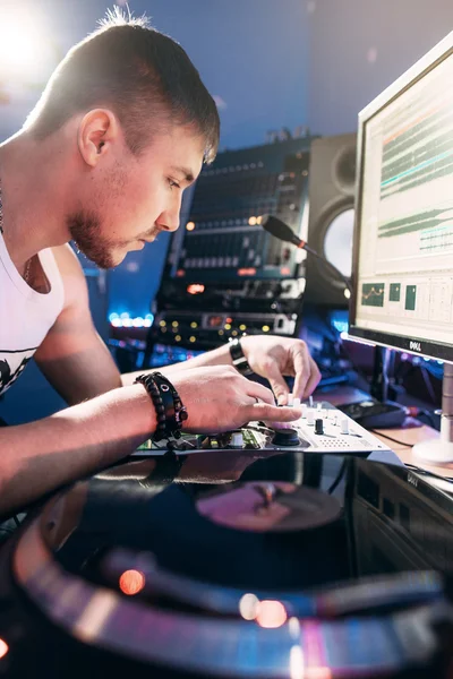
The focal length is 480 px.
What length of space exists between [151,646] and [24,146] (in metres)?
0.79

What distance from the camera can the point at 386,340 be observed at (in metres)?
0.78

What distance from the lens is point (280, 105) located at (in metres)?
2.50

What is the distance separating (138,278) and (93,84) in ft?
5.89

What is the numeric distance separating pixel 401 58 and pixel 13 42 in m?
1.80

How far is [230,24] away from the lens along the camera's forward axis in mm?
2342

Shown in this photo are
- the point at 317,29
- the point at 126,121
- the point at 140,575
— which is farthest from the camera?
the point at 317,29

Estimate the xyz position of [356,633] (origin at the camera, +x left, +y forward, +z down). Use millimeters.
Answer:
(-58, 212, 131)

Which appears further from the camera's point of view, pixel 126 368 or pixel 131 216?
pixel 126 368

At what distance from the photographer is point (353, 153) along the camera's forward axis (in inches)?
51.2

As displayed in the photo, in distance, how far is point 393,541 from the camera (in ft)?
1.03

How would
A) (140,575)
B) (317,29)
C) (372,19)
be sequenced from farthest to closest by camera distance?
1. (317,29)
2. (372,19)
3. (140,575)

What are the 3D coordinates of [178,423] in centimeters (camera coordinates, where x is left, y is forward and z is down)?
(6, 55, 10)

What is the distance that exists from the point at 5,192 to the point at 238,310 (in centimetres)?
77

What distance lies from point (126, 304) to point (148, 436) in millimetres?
2088

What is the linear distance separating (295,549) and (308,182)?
1.27 m

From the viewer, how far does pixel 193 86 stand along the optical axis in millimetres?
809

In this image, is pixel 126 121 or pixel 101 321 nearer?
pixel 126 121

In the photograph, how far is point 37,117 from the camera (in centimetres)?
79

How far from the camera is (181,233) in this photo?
5.51ft

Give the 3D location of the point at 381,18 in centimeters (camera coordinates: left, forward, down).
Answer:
(-63, 196, -131)

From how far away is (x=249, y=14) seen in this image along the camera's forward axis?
234cm

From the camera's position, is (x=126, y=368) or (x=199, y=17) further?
(x=199, y=17)
